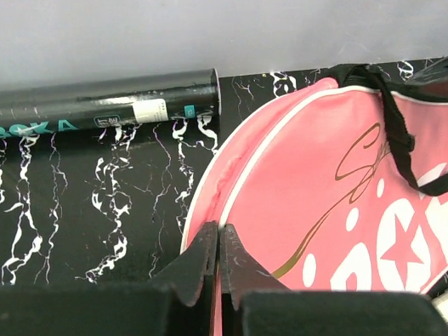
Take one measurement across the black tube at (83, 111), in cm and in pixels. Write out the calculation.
Real span ≈ 6.2 cm
Edge pixels: (80, 83), (85, 129)
Span in the image = √((85 - 80)² + (129 - 83)²) = 46 px
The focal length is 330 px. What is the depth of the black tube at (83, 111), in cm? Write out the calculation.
Distance = focal length · real span / span in the image = 330 · 6.2 / 46 = 44.5 cm
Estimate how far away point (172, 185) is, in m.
0.454
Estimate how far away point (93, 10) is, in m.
0.396
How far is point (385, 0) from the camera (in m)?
0.448
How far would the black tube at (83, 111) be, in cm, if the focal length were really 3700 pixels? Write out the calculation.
Distance = focal length · real span / span in the image = 3700 · 6.2 / 46 = 498.7 cm
